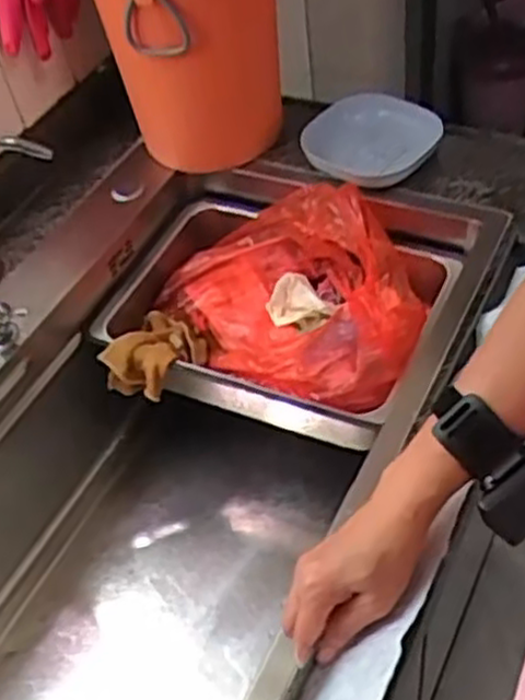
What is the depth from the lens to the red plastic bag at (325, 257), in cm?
85.1
